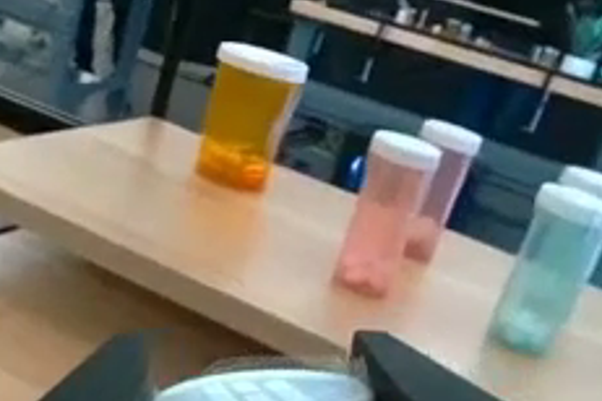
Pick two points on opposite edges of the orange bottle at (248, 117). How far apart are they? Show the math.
True size ≈ 3.9 cm
Opposite edges: (209, 104), (283, 129)
Size in pixels = √((283 − 209)² + (129 − 104)²) = 78 px
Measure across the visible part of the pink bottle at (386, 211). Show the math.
True size ≈ 6.4 cm
Opposite edges: (363, 292), (408, 137)
Size in pixels = √((408 − 363)² + (292 − 137)²) = 161 px
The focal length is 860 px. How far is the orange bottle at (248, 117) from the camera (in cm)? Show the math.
Distance = focal length × true size / size in pixels = 860 × 3.9 / 78 = 43.0 cm
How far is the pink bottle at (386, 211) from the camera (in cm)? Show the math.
Distance = focal length × true size / size in pixels = 860 × 6.4 / 161 = 34.2 cm
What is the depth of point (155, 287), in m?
0.326
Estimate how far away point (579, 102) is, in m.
2.975
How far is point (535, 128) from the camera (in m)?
3.069
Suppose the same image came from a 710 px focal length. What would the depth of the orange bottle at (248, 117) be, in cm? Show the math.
Distance = focal length × true size / size in pixels = 710 × 3.9 / 78 = 35.5 cm
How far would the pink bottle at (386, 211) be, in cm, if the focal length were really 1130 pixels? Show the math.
Distance = focal length × true size / size in pixels = 1130 × 6.4 / 161 = 44.9 cm
